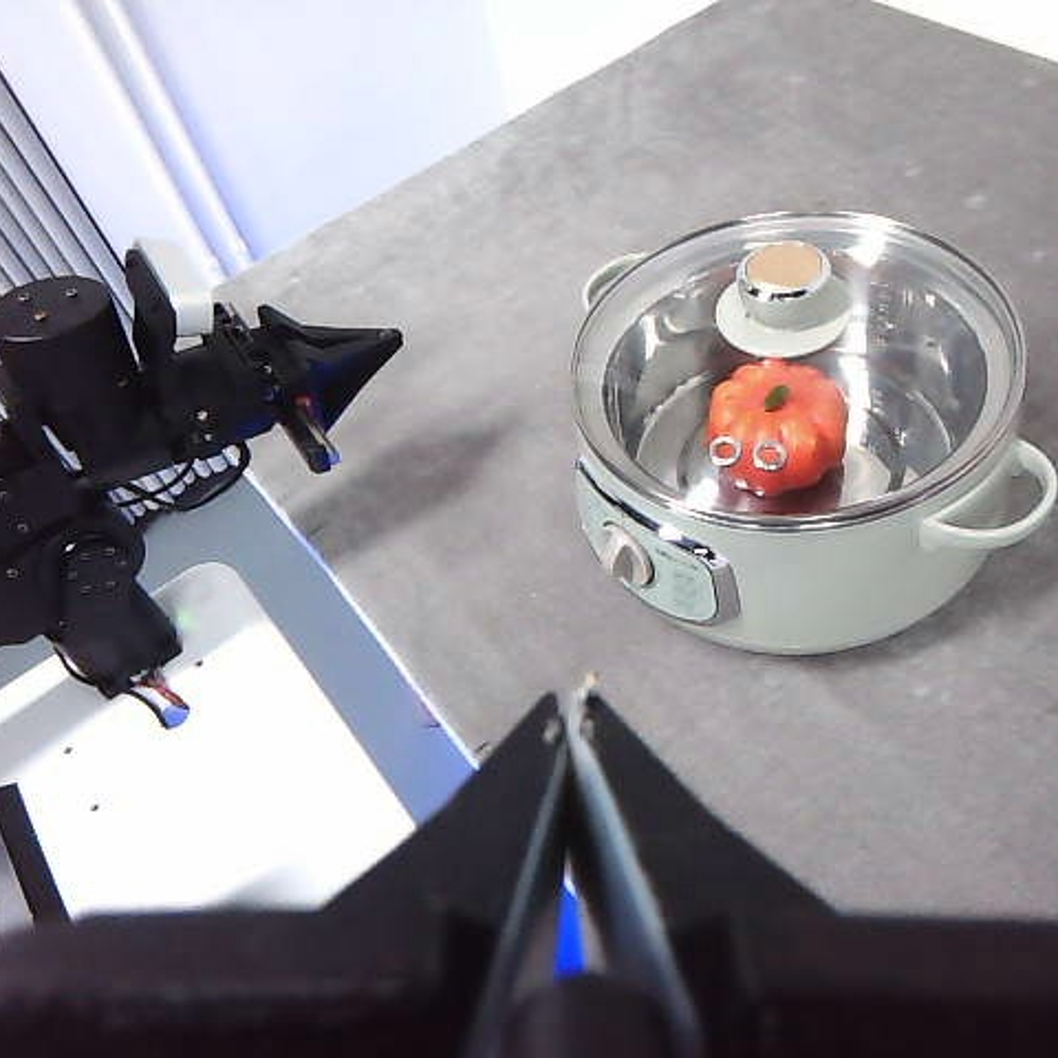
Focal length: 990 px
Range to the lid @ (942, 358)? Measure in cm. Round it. Approx. 57 cm.
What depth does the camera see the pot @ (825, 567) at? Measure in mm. Approx. 488 mm.
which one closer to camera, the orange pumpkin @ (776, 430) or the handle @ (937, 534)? The handle.
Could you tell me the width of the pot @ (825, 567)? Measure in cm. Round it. Approx. 24 cm.
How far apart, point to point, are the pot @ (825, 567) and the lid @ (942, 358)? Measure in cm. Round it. Approx. 17 cm.
